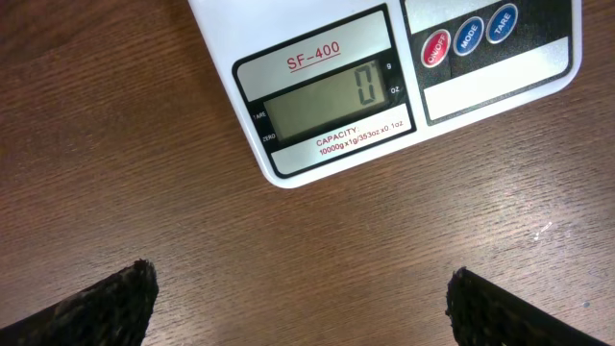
Of the red button and the scale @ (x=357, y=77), which is nearer to your fingertips?
Answer: the scale
